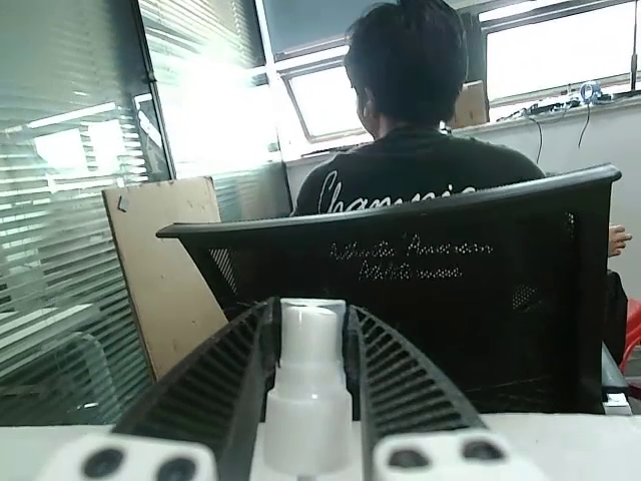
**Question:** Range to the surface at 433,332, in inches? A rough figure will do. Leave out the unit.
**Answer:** 20

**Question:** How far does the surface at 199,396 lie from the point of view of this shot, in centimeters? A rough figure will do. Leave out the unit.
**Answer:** 9

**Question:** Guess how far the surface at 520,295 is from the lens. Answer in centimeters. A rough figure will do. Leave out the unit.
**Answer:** 48

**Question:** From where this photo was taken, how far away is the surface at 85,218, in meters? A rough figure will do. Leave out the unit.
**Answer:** 1.05

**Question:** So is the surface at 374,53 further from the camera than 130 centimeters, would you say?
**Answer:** no

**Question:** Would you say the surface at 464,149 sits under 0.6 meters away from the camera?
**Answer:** no

